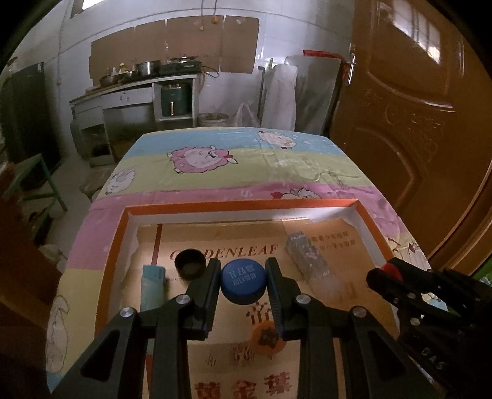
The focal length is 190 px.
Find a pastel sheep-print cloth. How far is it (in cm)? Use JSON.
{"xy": [234, 160], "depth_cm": 33.4}
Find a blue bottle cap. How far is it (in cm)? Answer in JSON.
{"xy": [243, 281], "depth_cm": 10.9}
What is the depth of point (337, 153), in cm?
43.0
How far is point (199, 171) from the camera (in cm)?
30.4
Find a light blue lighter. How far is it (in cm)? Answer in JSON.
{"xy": [152, 287], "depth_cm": 14.2}
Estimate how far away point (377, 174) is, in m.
0.613
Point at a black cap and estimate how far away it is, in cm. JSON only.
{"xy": [190, 263], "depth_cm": 17.0}
